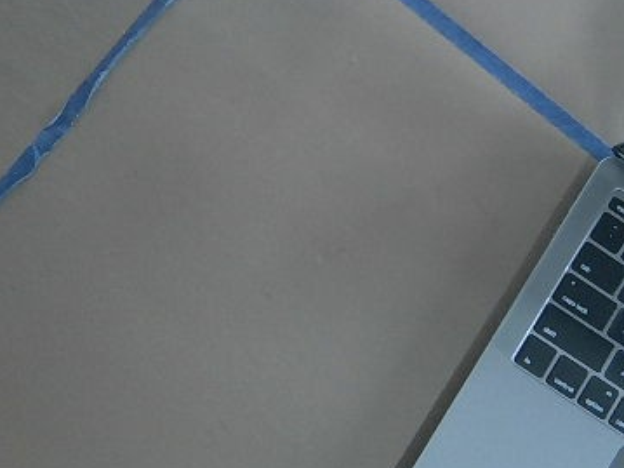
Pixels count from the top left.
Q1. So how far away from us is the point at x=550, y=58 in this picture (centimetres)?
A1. 42.5 cm

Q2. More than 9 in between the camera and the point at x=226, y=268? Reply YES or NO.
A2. YES

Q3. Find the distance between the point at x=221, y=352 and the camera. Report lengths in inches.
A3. 15.5 in

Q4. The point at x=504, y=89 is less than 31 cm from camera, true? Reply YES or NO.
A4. NO

